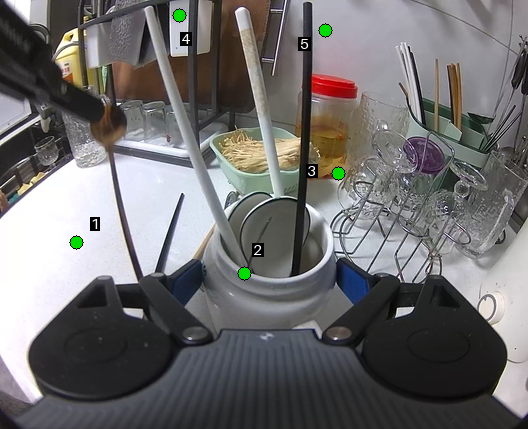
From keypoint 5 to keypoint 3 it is 26.7cm.
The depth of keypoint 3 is 41.9cm.
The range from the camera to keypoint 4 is 26.0cm.
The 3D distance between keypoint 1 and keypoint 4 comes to 35.0cm.
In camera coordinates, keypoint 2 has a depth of 10.1cm.
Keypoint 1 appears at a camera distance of 25.5cm.
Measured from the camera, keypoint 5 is 34.9cm away.
